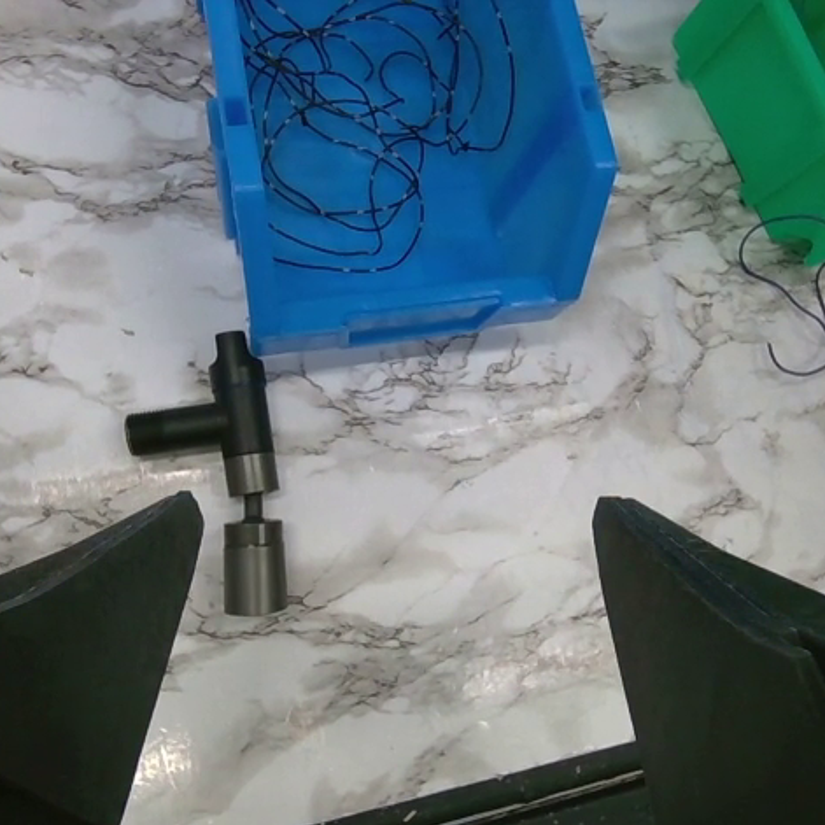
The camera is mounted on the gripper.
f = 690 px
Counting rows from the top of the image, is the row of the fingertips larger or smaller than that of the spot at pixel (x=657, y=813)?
Smaller
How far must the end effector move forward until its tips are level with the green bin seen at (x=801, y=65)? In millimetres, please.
289 millimetres
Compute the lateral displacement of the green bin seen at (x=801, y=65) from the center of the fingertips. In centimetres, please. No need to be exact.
Right 20 centimetres
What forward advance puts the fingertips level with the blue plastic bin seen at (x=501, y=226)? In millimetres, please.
236 millimetres
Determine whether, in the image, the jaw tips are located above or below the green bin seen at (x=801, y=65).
Below
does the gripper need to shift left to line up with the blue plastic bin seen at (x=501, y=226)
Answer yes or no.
No
